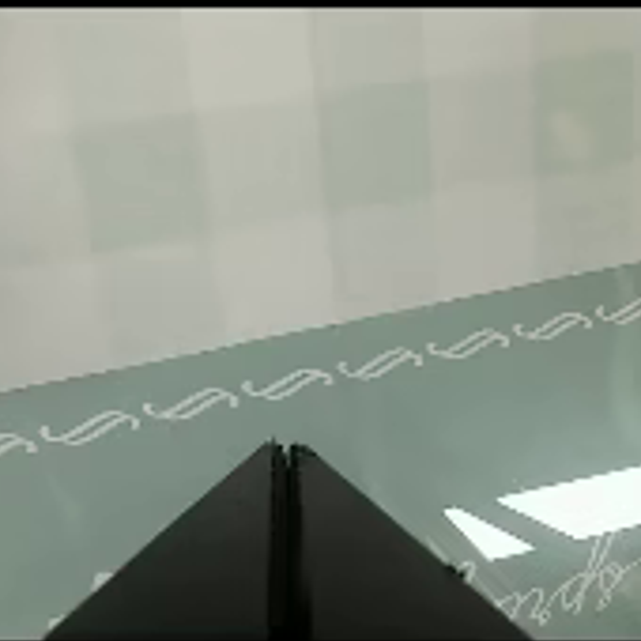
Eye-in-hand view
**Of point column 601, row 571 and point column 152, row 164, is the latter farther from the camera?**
nope

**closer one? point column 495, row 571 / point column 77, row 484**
point column 77, row 484

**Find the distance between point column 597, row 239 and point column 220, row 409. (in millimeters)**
~152 millimetres

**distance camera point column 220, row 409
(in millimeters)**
~314 millimetres

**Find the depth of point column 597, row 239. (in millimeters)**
~338 millimetres

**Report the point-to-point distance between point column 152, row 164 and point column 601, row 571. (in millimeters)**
~250 millimetres

